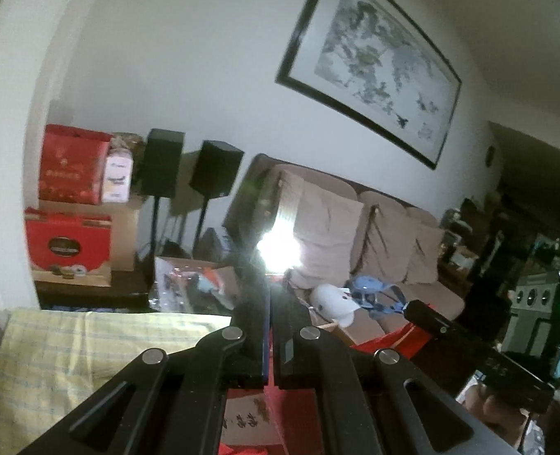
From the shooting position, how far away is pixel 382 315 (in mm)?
1195

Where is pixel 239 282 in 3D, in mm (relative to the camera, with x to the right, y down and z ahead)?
(-165, 229, 1033)

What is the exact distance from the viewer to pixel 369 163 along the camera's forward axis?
5.344ft

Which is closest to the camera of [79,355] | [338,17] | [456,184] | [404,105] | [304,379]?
[304,379]

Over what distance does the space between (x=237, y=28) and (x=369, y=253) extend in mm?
1463

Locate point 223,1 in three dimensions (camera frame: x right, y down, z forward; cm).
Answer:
(-25.3, -106.8, 82.0)

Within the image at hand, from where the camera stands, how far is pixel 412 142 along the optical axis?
1732 mm

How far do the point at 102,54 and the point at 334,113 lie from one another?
50.25 inches

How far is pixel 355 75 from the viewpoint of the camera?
4.220 ft

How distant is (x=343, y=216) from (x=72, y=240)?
4.068 ft

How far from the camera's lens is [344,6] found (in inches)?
40.66

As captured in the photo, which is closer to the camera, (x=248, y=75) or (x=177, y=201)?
(x=248, y=75)

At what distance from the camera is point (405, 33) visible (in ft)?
4.157

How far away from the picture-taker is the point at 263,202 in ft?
4.008

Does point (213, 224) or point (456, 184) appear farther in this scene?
point (456, 184)

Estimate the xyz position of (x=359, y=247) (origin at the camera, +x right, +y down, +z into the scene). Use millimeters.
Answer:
(494, 128, 1522)

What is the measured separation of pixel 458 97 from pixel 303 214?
214.2cm

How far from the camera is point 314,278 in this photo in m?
1.204

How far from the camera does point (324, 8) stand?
39.69 inches

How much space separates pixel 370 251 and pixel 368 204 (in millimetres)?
294

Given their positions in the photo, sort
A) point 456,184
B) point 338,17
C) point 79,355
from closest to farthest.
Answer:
1. point 79,355
2. point 338,17
3. point 456,184

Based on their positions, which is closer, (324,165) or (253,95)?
(253,95)

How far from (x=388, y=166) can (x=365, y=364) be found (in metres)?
1.892
